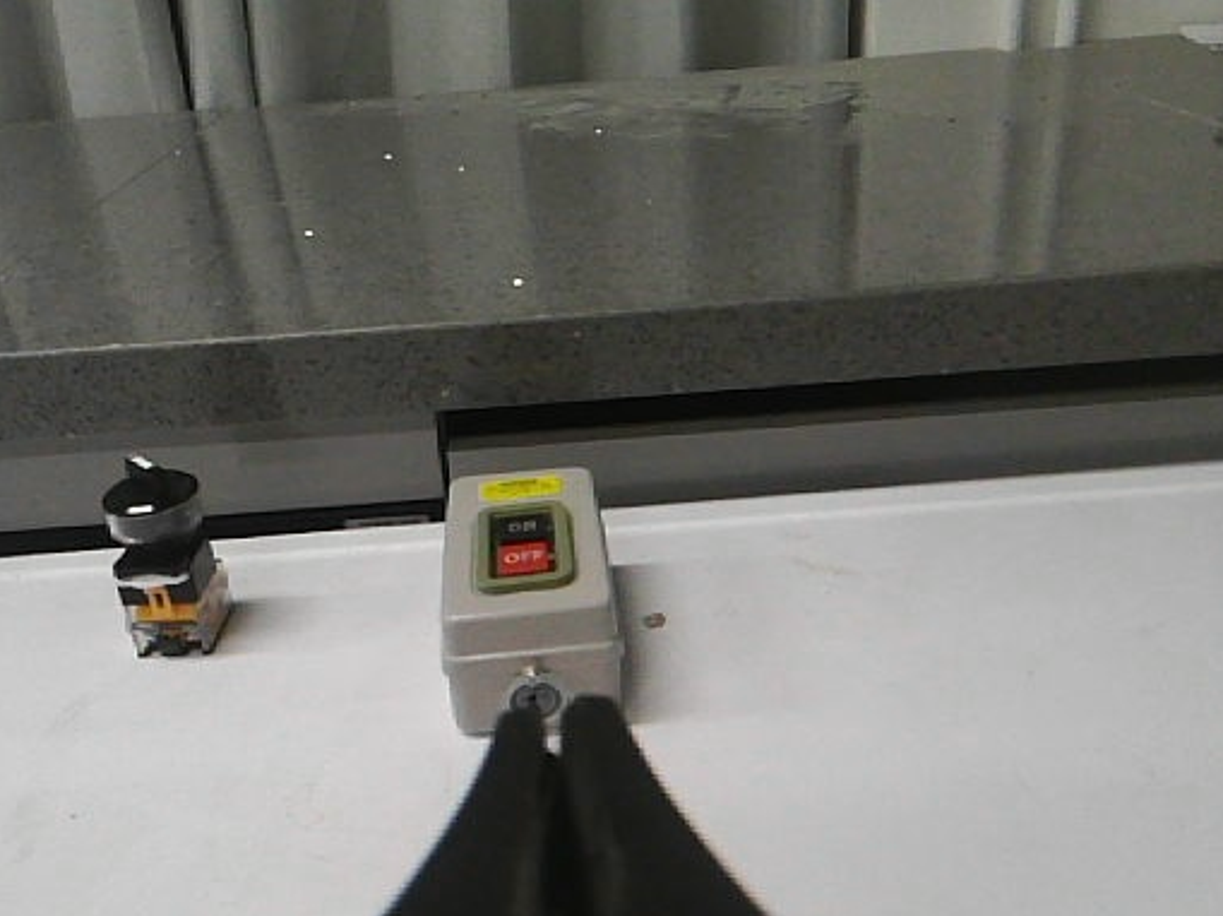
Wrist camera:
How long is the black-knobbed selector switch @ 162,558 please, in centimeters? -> 7.4 centimetres.
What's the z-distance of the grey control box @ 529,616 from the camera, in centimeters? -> 37.5 centimetres.
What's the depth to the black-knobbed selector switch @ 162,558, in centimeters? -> 43.2 centimetres.
